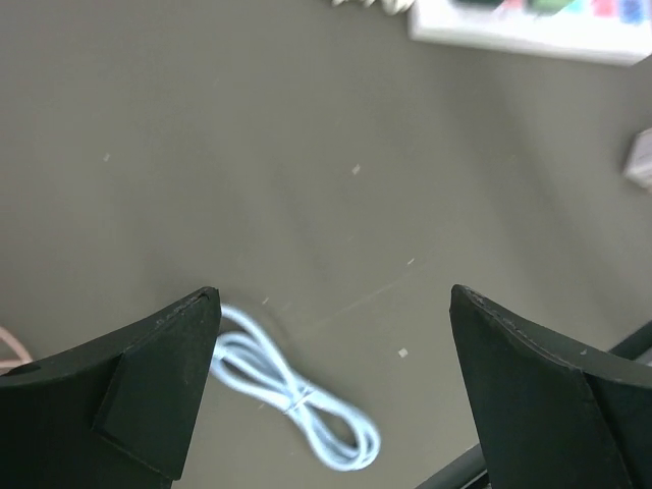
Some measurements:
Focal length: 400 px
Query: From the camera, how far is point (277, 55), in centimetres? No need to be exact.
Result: 39 centimetres
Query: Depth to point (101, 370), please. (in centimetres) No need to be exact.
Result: 8 centimetres
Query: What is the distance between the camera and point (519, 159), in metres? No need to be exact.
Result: 0.44 metres
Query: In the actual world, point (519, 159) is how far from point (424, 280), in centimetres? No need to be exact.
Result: 18 centimetres
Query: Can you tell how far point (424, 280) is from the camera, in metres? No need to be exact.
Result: 0.40 metres
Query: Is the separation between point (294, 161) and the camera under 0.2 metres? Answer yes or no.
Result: no
